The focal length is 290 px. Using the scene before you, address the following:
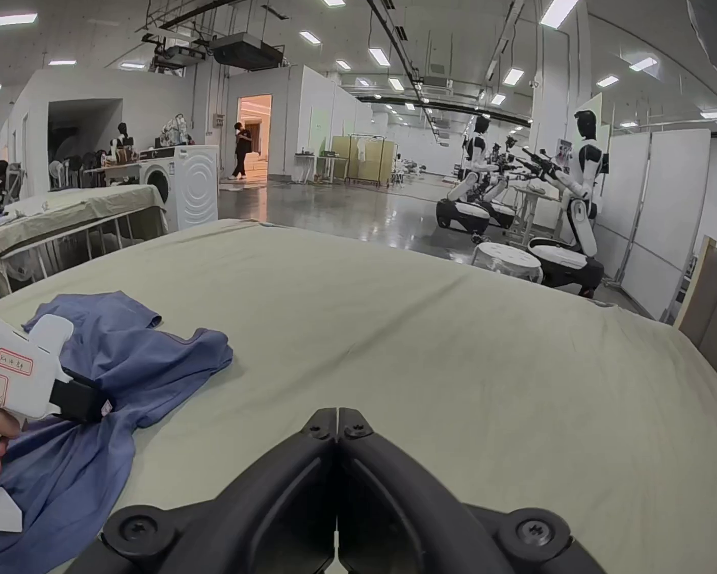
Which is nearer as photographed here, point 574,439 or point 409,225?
point 574,439

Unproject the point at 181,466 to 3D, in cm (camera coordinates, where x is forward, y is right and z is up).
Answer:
(21.7, -17.6, -18.2)

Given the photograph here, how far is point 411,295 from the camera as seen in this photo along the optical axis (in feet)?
2.150

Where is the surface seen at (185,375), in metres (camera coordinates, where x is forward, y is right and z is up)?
(0.319, -0.223, -0.116)

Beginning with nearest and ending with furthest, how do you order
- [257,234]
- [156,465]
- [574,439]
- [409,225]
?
[156,465], [574,439], [257,234], [409,225]

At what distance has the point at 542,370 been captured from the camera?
437 millimetres

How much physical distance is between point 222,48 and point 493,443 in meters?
7.580

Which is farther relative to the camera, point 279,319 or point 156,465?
point 279,319

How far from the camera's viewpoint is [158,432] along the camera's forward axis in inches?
9.59

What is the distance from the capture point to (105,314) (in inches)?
14.72

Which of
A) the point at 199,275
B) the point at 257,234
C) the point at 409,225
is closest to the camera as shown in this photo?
the point at 199,275

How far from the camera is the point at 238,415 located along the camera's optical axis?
0.297 m

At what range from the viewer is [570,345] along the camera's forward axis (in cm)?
52.3

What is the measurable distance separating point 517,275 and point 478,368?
83.4 centimetres

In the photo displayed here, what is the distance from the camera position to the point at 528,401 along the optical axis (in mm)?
368

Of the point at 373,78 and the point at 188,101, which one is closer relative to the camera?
the point at 188,101

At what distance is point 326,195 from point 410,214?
1830 millimetres

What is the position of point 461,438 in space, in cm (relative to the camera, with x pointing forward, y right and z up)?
(30.5, 12.6, -18.0)

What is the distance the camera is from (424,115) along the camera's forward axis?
261.57 inches

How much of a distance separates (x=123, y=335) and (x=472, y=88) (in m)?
9.295

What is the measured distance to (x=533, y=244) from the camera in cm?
230.7

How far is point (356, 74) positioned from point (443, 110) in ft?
8.990

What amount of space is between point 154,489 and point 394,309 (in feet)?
1.640
